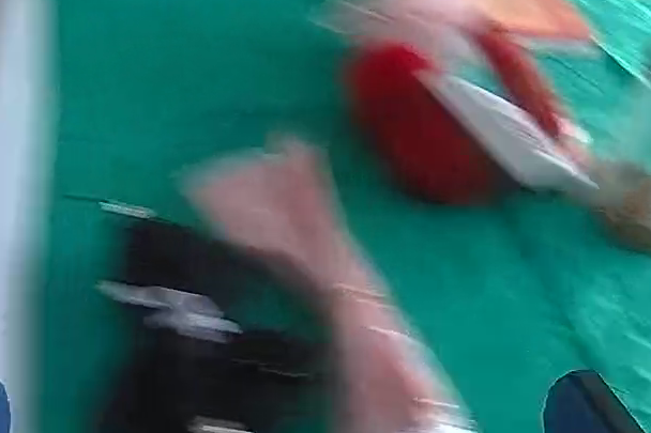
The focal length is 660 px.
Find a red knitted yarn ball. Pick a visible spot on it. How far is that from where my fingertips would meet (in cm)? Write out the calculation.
Where the fingertips would meet: at (268, 362), depth ≈ 13.1 cm
Red knitted yarn ball: at (426, 151), depth ≈ 38.0 cm
Ahead = object depth - fingertip depth = 38.0 - 13.1 = 24.9 cm
Right of the fingertips ≈ 9.2 cm
Down from the fingertips ≈ -5.8 cm
Distance = √(ahead² + right² + down²) = √(24.9² + 9.2² + (-5.8)²) = 27.2 cm
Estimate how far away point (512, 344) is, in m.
0.314
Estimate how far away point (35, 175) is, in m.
0.360
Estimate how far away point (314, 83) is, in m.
0.462
